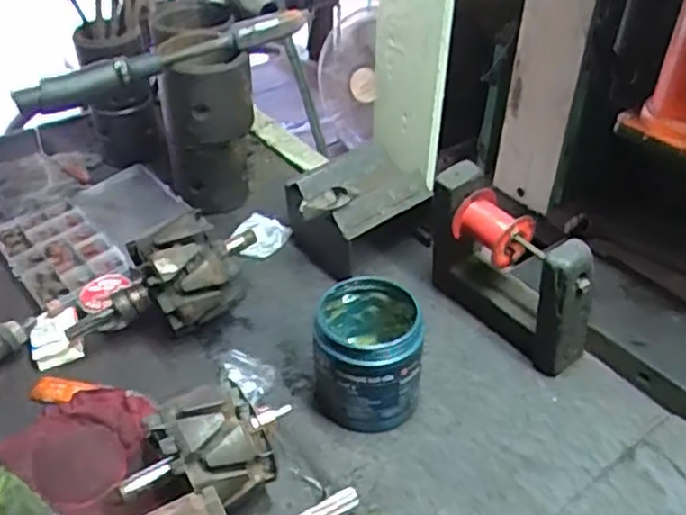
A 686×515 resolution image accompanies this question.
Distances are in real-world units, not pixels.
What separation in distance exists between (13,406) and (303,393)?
0.262m

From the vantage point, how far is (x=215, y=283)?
25.43 inches

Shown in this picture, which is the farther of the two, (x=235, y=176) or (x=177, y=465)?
(x=235, y=176)

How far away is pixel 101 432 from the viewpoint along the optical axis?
0.587m

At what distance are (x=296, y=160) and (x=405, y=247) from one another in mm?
227

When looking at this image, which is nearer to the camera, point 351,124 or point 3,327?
point 3,327

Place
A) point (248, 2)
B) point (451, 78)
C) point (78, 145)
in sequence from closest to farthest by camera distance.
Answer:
point (248, 2) → point (78, 145) → point (451, 78)

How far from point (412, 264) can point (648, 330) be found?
38.2 centimetres

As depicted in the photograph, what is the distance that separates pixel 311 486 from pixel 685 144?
52.2 centimetres

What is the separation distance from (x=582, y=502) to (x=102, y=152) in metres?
0.725

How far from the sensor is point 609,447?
599 millimetres

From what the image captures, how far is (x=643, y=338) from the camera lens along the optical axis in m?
0.923

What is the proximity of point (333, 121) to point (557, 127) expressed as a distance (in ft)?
4.631

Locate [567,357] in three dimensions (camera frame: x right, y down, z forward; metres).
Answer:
(0.205, 0.092, 0.640)

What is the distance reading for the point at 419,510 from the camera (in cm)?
54.5

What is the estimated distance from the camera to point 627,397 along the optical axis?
0.637m

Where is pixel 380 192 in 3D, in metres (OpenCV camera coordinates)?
(0.039, -0.068, 0.733)

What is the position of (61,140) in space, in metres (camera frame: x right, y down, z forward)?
(-0.372, -0.155, 0.927)

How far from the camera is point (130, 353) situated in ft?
2.287

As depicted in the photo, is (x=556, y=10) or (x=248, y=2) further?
(x=556, y=10)

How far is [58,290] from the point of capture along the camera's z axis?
2.459ft

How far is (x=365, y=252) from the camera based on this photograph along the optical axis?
2.554 ft

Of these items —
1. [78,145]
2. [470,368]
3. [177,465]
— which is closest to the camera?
[177,465]
